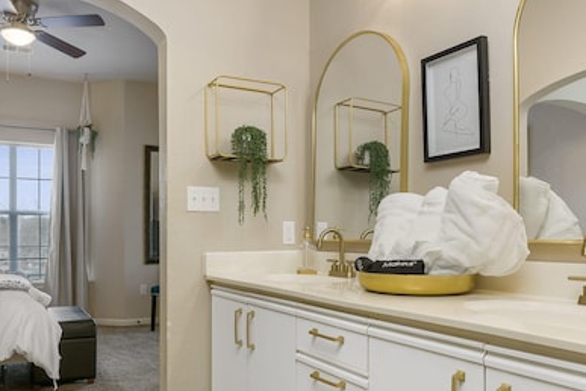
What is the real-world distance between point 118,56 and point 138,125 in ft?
3.30

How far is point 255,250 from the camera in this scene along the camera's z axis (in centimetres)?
252

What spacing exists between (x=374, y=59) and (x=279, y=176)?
0.72 metres

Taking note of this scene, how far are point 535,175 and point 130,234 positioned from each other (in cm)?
478

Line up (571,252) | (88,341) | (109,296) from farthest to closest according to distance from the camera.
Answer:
(109,296), (88,341), (571,252)

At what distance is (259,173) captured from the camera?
2.48 metres

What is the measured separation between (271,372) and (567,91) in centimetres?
132

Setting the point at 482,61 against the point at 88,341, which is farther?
the point at 88,341

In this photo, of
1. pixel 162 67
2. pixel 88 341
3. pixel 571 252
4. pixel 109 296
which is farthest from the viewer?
pixel 109 296

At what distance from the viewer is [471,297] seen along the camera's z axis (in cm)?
160

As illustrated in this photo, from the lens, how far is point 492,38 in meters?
1.84

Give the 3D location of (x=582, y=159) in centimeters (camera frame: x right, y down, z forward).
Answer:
(84, -10, 158)

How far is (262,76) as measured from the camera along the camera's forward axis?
2.62 m

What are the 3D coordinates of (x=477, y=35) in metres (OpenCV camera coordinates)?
(0.64, -0.56, 1.90)

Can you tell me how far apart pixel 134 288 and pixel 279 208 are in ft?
11.9

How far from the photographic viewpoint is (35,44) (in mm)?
4608

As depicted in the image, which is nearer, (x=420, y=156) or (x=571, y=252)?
(x=571, y=252)

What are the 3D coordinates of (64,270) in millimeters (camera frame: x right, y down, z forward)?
(-2609, 852, 5465)

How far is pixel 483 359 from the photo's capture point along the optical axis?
1091 mm

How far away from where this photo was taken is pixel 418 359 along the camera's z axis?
1230 mm

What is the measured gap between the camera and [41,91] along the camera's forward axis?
18.4 ft

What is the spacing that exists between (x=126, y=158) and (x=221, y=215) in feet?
11.9

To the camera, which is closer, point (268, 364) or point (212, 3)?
point (268, 364)
